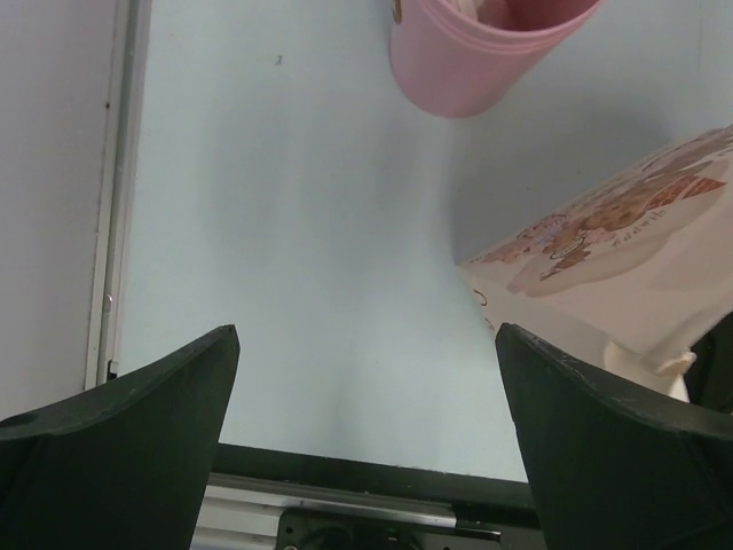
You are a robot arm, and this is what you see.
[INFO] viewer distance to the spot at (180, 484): 4.2in
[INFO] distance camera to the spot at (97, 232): 14.9in
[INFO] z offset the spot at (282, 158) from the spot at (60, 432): 11.7in
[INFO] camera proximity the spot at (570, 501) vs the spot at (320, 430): the spot at (570, 501)
